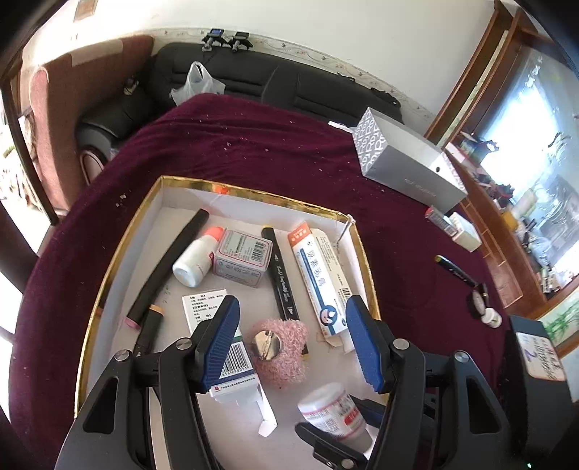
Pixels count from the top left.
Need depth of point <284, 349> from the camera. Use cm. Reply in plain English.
That's 15.0 centimetres.
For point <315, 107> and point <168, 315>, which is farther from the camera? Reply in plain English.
Probably point <315, 107>.
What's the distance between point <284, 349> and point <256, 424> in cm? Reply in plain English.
About 6.9 centimetres apart.
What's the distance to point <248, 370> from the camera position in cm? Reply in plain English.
It's roughly 12.7 centimetres from the lens.
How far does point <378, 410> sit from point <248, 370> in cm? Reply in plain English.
Around 9.9 centimetres, point to point.
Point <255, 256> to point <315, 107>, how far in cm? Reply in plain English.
It comes to 134.0 centimetres.
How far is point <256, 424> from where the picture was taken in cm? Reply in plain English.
It's roughly 12.8 centimetres from the lens.
